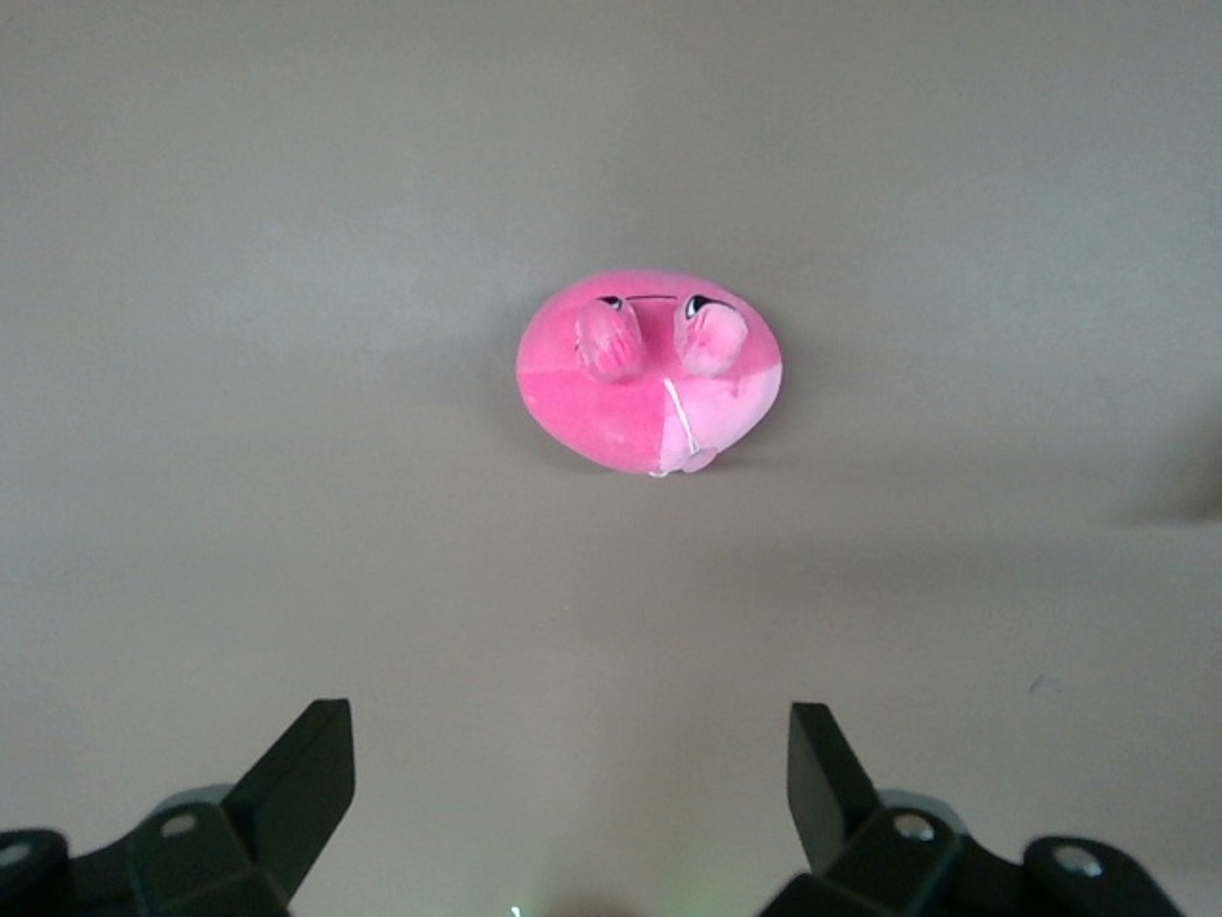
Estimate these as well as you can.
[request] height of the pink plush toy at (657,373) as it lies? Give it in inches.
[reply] About 7.4 in
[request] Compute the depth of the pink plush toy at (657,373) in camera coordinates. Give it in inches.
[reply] About 18.8 in
